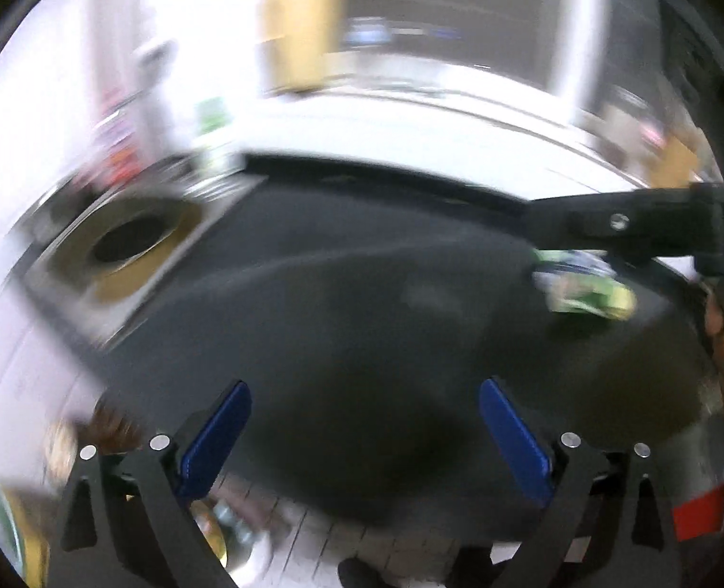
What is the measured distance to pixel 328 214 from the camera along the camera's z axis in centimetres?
44.9

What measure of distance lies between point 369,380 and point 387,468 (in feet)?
0.282

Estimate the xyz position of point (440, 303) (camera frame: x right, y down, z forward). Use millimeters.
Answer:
(92, 11, 338)

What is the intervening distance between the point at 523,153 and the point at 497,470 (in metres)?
0.476

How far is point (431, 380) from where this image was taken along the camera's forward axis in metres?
0.271

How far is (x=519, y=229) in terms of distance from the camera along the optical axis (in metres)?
0.467

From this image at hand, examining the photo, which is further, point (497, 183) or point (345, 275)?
point (497, 183)

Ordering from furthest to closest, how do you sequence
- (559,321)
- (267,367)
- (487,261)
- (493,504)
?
(487,261)
(559,321)
(267,367)
(493,504)

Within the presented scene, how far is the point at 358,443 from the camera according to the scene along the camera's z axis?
0.228 meters

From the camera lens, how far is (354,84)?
1.433 feet

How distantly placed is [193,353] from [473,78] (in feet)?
2.023

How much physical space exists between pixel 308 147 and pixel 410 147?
19.8 centimetres

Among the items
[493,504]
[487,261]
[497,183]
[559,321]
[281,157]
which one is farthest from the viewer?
[281,157]

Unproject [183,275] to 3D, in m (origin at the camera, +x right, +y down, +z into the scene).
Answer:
(-0.244, -0.027, 0.346)

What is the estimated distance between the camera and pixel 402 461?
0.219 meters

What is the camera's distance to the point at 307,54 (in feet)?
1.218

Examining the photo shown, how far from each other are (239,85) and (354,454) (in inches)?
25.01

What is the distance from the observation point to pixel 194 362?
26.4 centimetres

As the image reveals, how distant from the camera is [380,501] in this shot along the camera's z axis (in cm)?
19.5

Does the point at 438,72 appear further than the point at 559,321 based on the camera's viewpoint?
Yes

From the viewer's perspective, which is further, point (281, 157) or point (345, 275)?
point (281, 157)

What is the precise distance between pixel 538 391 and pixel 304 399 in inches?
9.65

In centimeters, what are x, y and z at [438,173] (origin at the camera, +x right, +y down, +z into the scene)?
(13.9, -22.1, 49.1)
